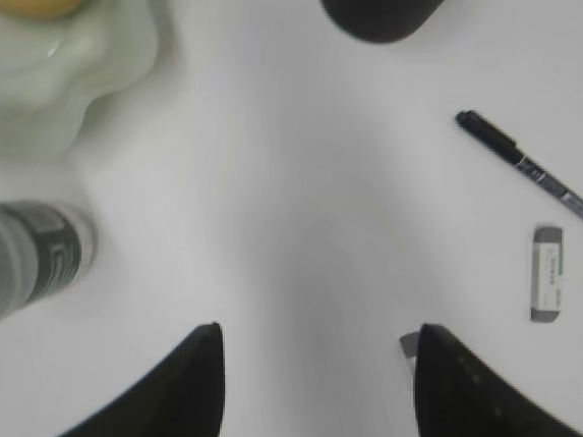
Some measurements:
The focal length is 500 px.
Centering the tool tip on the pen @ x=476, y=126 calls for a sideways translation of 10.3 cm right.
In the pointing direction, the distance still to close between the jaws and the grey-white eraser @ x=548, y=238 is 20.4 cm.
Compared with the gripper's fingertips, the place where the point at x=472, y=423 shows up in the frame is lower.
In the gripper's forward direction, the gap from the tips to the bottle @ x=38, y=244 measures 11.6 cm.
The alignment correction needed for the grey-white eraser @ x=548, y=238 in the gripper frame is 15.2 cm right and 4.9 cm down.
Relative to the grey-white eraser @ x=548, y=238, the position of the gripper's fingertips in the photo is lower.
